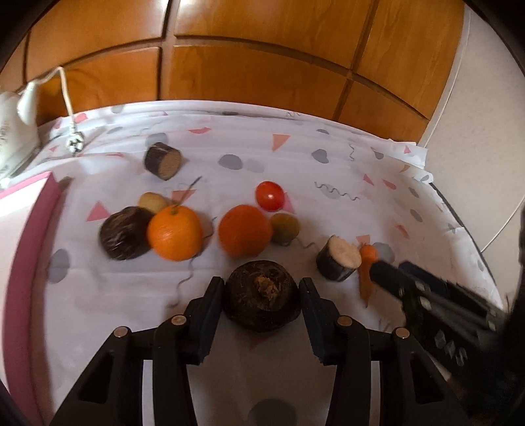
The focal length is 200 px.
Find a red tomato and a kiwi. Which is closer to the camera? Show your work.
Red tomato: pixel (269, 196), depth ≈ 18.0 cm
Kiwi: pixel (284, 227), depth ≈ 15.8 cm
Depths: 15.8 < 18.0
Closer to the camera: kiwi
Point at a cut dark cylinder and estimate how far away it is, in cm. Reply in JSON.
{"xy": [163, 160], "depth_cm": 16.8}
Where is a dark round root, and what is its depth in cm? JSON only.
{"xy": [262, 307], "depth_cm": 10.2}
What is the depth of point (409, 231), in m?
0.23
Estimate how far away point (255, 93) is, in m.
0.33
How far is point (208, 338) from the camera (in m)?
0.08
